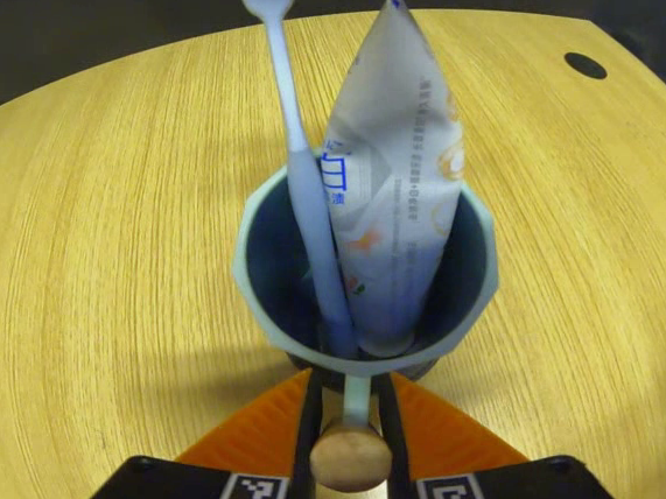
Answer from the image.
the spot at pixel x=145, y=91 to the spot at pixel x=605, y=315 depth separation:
14.3 cm
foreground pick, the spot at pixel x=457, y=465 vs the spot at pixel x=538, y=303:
the spot at pixel x=457, y=465
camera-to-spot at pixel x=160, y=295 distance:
26.9 cm
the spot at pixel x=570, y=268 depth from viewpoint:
25.8 cm
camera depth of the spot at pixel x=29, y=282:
28.3 cm
